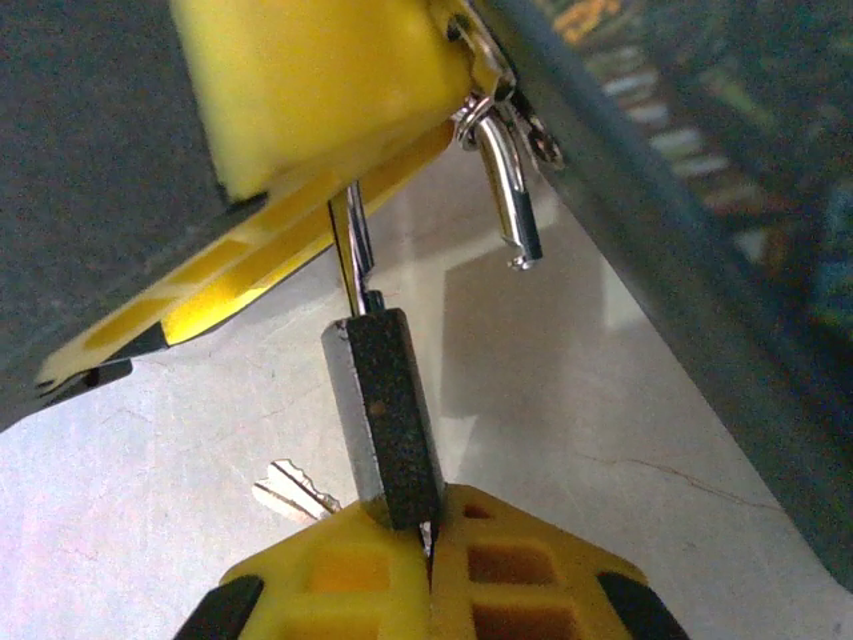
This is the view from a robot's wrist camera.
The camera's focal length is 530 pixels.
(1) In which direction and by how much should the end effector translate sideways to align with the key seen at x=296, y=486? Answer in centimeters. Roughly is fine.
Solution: left: 3 centimetres
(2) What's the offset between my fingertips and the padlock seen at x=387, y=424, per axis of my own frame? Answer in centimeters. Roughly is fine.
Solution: left: 1 centimetre, up: 3 centimetres and back: 1 centimetre
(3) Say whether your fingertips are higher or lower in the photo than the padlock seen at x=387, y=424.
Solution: lower
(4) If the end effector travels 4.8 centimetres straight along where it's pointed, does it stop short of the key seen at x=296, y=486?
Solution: no
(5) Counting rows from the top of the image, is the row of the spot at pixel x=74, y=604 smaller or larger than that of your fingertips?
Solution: larger
